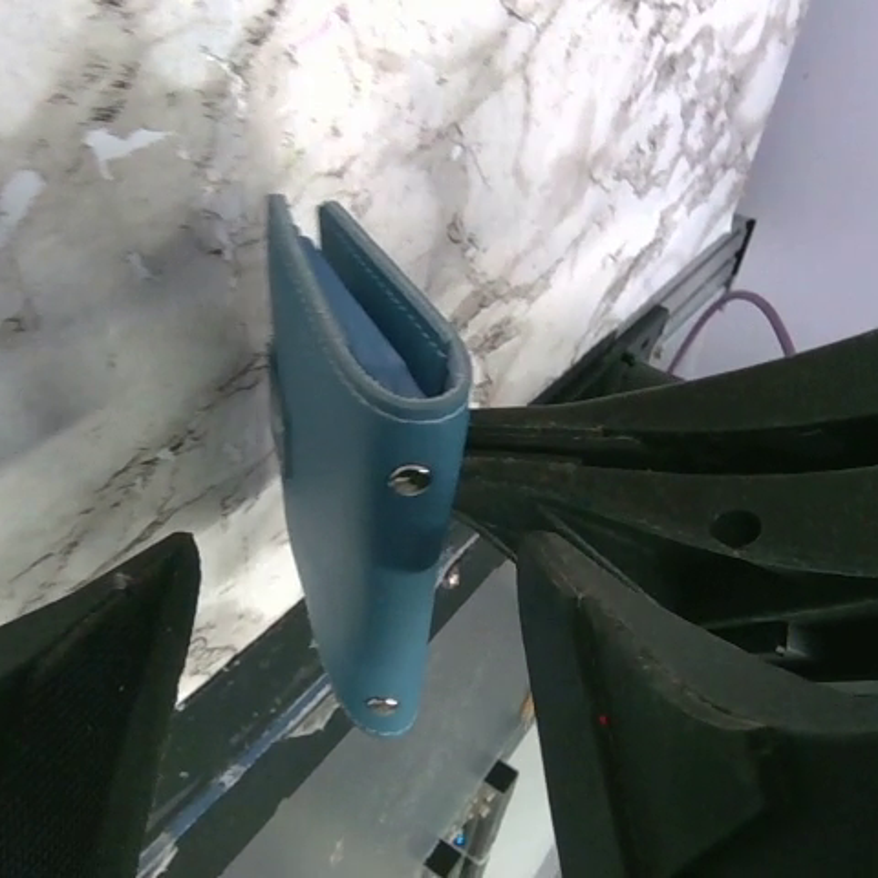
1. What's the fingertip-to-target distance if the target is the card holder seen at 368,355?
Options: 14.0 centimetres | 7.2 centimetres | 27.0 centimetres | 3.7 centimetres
3.7 centimetres
